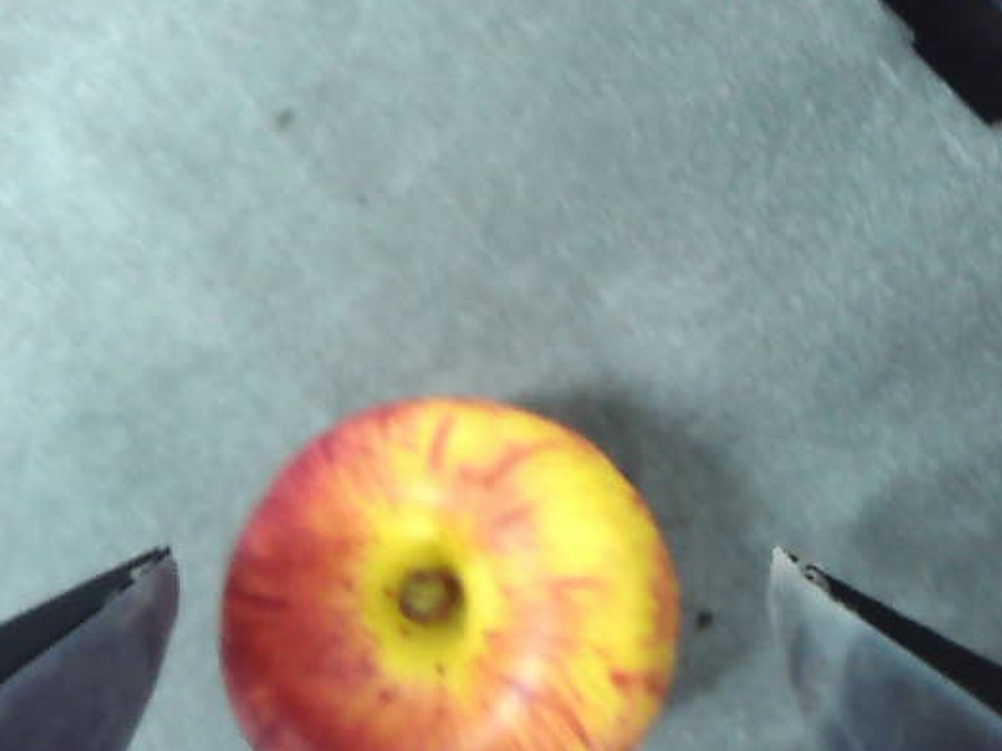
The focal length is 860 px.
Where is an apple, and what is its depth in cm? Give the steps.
Pixel: (451, 591)
Edge pixels: (224, 670), (669, 562)
Apparent size = sqrt((669 - 224)^2 + (670 - 562)^2) = 458 px
Physical size ≈ 6.6 cm
Depth = focal length * physical size / apparent size = 860 * 6.6 / 458 = 12.4 cm
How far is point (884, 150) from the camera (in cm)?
17.7
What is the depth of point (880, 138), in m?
0.177
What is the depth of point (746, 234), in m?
0.179
